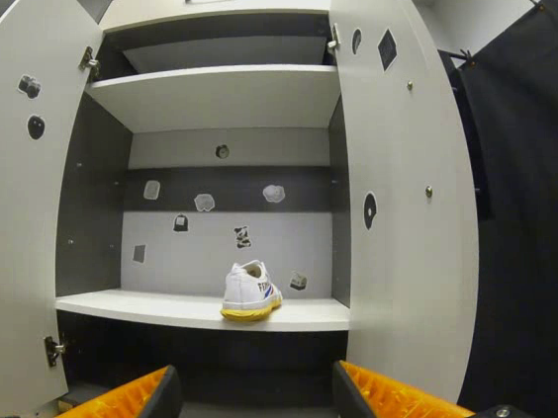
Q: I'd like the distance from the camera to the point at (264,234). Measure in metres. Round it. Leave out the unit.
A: 0.70
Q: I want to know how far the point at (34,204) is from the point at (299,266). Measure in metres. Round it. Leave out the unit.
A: 0.54
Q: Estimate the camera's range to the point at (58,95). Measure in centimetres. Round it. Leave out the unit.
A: 40
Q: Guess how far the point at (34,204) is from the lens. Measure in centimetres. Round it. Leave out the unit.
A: 36
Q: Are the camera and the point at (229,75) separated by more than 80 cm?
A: No
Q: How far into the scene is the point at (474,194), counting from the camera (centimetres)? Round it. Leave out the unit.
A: 17
